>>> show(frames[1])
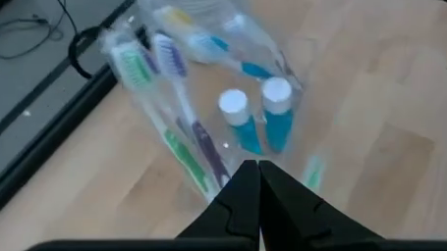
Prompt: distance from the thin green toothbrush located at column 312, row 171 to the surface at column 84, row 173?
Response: 9.4 in

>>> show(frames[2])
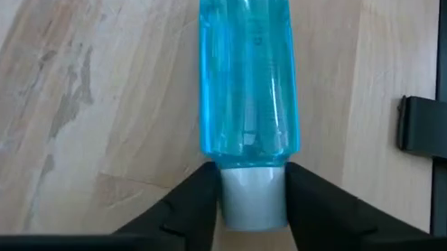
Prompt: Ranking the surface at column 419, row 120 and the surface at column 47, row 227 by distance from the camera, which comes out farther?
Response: The surface at column 419, row 120

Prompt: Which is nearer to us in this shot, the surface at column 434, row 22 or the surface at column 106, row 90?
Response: The surface at column 106, row 90

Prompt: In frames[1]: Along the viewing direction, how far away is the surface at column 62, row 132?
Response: 14.5 in

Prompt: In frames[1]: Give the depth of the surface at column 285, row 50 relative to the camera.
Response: 15.1 in

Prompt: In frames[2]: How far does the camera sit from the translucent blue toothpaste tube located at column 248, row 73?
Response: 3.7 in

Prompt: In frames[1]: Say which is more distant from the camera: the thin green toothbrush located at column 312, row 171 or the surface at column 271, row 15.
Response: The surface at column 271, row 15

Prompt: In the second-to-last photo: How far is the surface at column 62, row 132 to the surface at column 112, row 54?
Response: 8.5 in

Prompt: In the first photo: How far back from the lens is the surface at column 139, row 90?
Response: 8.1 in

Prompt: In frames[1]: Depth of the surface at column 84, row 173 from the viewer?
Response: 13.7 in

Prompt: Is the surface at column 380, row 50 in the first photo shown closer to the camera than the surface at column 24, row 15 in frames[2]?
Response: No

